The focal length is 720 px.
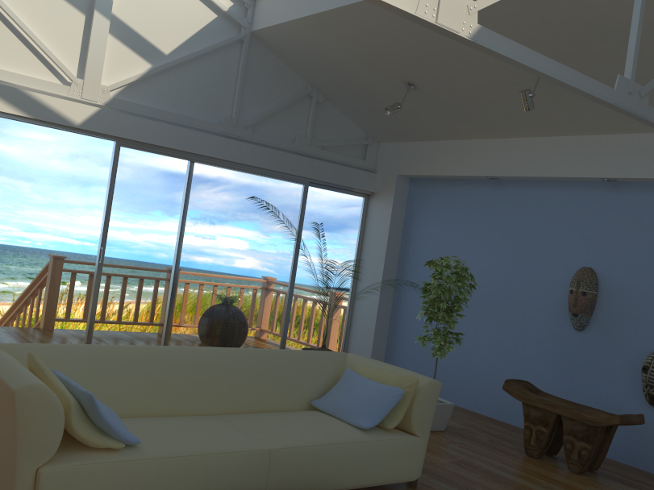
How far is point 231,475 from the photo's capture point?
333 centimetres

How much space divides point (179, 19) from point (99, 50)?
2.73 ft

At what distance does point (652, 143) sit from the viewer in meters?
5.42

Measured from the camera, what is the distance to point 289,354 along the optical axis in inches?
176

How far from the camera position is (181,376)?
389cm

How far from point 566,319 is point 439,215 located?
181cm

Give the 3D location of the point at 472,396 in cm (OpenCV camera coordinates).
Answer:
(138, 142, 673)

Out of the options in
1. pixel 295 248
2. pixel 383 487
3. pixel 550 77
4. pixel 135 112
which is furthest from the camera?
pixel 295 248

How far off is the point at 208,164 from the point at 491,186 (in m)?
2.69

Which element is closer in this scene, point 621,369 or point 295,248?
point 621,369

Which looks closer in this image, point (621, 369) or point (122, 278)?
point (621, 369)

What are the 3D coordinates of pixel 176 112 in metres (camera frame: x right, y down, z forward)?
(-1.35, -1.19, 6.42)

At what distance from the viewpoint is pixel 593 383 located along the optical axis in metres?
5.79

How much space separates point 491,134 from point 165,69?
9.85ft

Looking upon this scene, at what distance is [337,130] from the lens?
7558 mm

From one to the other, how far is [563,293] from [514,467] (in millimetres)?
1760

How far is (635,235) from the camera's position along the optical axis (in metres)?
5.65

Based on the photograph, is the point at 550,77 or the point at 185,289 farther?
the point at 185,289

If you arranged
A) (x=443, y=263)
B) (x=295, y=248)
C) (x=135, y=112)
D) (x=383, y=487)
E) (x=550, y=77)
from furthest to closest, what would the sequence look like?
(x=295, y=248), (x=135, y=112), (x=443, y=263), (x=383, y=487), (x=550, y=77)

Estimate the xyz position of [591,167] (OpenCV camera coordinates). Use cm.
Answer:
(216, -63, 580)

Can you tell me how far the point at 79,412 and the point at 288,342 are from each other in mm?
4476

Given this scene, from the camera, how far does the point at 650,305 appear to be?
5492 millimetres

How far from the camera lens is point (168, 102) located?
6365 mm
